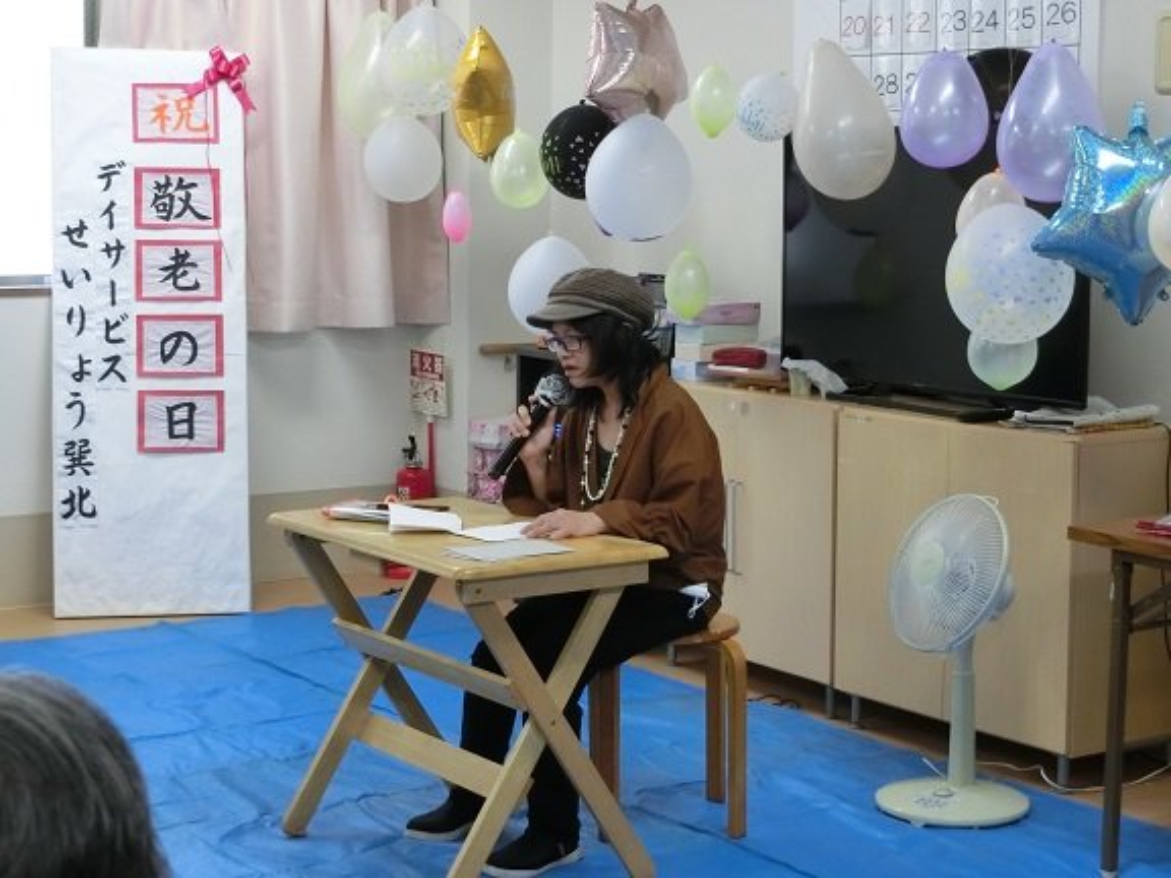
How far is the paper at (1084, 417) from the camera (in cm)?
561.5
